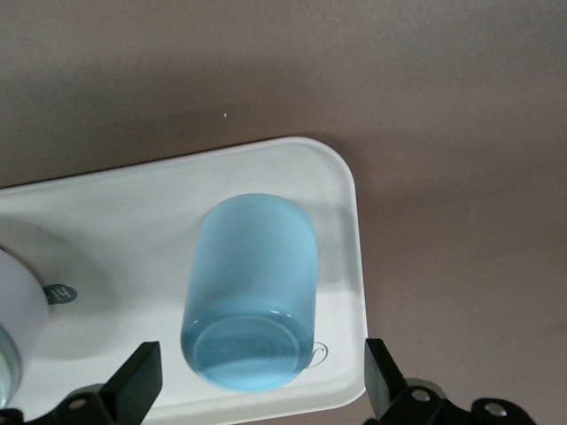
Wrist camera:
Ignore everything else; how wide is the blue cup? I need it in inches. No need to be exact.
2 inches
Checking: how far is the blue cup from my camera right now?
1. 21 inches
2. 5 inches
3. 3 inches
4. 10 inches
2
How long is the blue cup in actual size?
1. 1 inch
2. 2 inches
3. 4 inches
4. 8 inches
3
